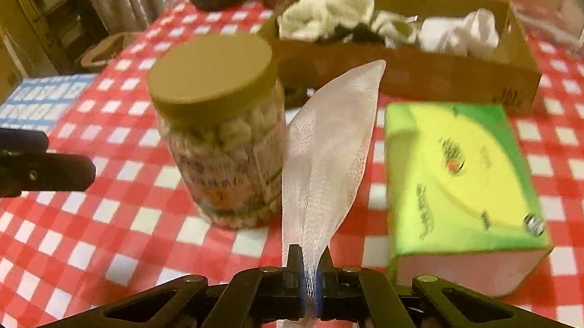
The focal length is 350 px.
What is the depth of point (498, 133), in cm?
22.3
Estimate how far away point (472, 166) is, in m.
0.203
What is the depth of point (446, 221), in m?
0.180
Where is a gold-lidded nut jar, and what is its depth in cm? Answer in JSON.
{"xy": [216, 88], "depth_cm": 20.7}
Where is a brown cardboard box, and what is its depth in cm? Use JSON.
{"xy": [508, 80], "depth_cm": 32.4}
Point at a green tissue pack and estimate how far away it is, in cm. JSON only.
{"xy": [466, 221], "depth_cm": 17.8}
